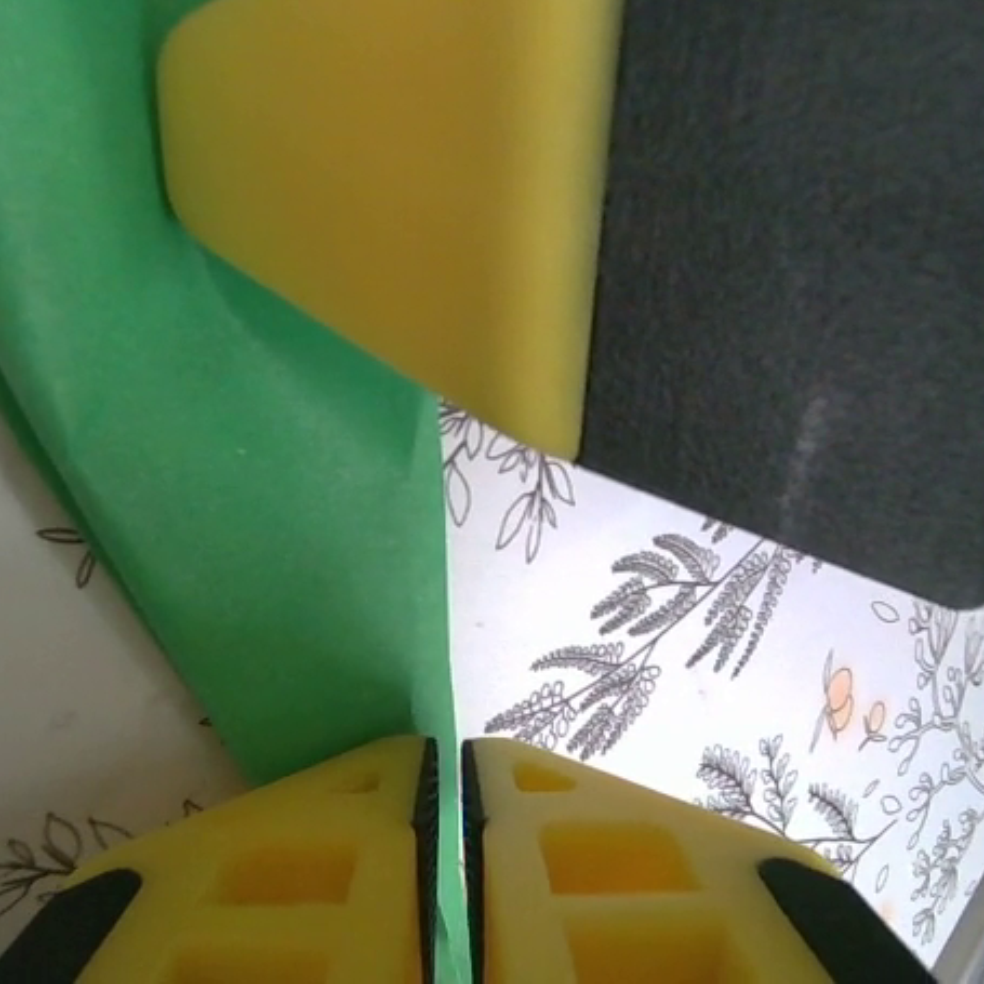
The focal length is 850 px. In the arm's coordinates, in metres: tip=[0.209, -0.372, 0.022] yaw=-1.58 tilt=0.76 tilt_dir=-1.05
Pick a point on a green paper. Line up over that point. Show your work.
Green paper: at (247, 466)
Where the gripper would land: (422, 758)
Error right in the picture ≈ -0.022 m
Error up in the picture ≈ 0.036 m
Picture right, in the arm's axes = (cos(yaw), sin(yaw)) = (cos(-1.58), sin(-1.58)) = (-0.009, -1.000)
Picture up, in the arm's axes = (-sin(yaw), cos(yaw)) = (1.000, -0.009)
Move = error right × picture right + error up × picture up = -0.022 × (-0.009, -1.000) + 0.036 × (1.000, -0.009) = (0.036, 0.022) m
New position = tip + move = (0.209, -0.372) + (0.036, 0.022) = (0.245, -0.350) m
Distance to move = √(0.036² + 0.022²) = 0.042 m
Lined up already (within 0.02 m)? 0.042 ≥ 0.02, so no
